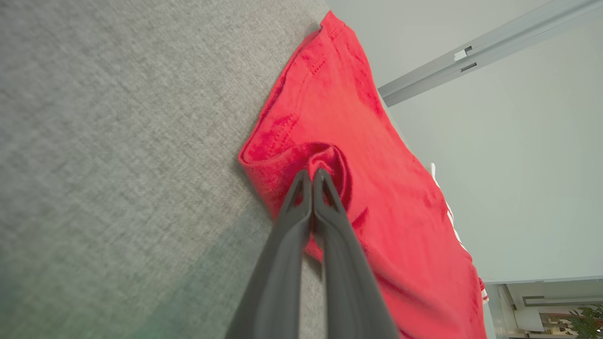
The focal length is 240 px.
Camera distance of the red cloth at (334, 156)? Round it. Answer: approx. 13 centimeters
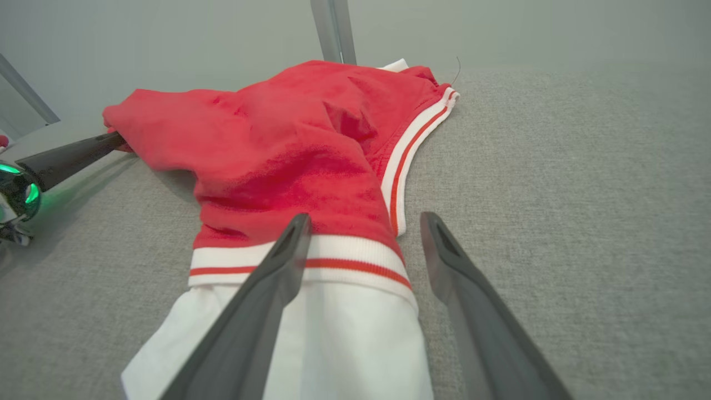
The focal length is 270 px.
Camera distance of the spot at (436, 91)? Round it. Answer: approx. 23 centimeters
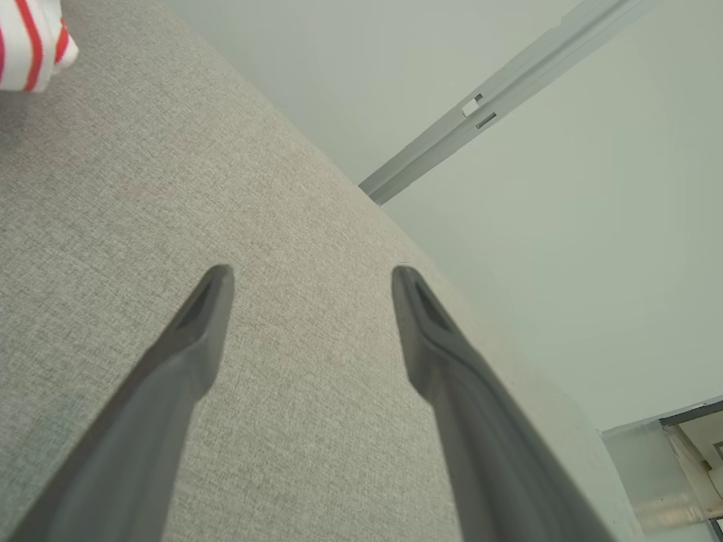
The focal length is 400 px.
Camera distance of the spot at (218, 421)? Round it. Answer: approx. 16 centimeters
